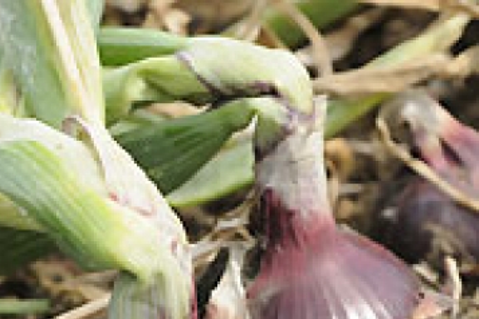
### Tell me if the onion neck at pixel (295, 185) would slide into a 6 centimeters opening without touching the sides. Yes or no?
yes

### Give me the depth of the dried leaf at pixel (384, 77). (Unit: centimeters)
96.6

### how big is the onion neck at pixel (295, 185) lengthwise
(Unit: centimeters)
5.9

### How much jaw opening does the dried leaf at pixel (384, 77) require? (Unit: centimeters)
1.2

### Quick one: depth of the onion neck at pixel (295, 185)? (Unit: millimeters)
814

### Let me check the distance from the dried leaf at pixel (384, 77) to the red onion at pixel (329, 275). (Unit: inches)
7.0

